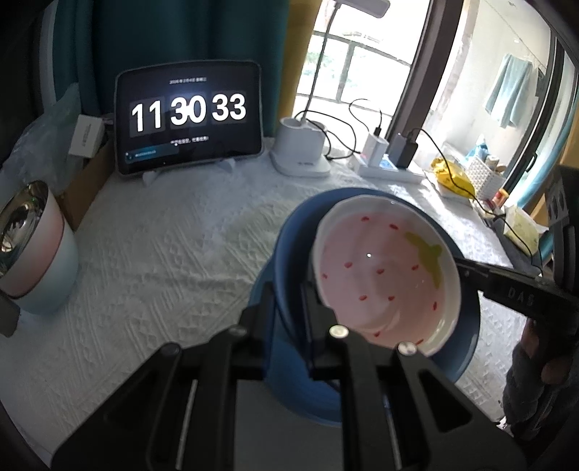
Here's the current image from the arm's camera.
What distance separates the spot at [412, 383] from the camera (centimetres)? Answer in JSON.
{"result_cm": 5}
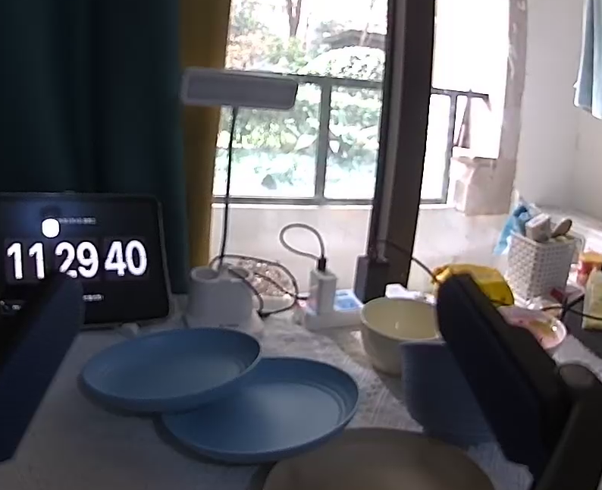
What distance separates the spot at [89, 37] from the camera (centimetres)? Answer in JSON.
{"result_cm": 52}
